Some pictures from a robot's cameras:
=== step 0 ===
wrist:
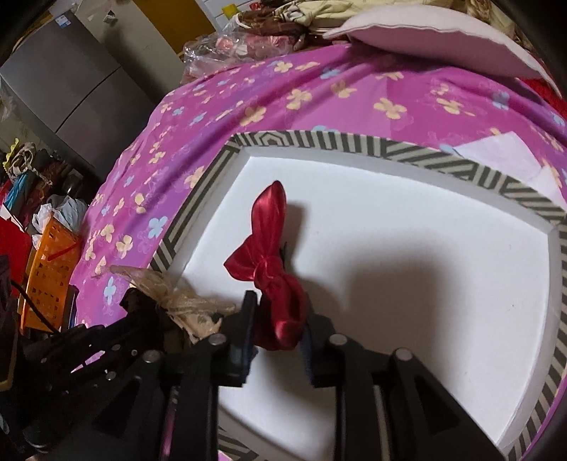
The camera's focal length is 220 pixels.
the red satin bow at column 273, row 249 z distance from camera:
139 mm
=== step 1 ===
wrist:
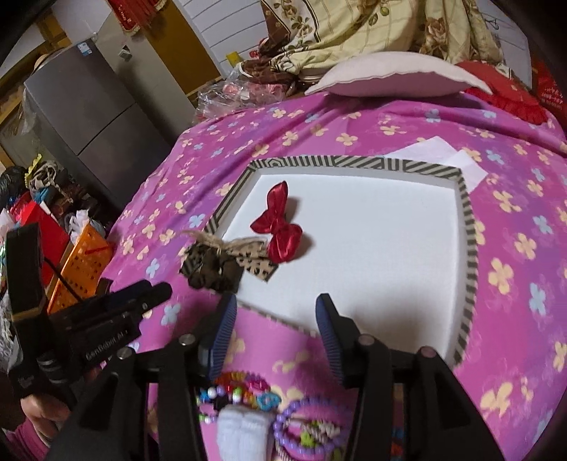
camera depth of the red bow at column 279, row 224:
269 mm
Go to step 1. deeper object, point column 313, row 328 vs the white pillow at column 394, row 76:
The white pillow at column 394, row 76
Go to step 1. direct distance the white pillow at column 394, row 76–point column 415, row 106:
76 mm
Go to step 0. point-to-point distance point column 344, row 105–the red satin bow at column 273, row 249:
206 mm
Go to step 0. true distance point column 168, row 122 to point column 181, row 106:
66 mm
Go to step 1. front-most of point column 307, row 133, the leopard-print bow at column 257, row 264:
The leopard-print bow at column 257, row 264
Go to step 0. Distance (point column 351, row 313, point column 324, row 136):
132 mm
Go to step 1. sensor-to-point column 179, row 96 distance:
1193 mm
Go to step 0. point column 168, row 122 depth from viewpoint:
432 mm
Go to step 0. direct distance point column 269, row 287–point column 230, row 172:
141 mm
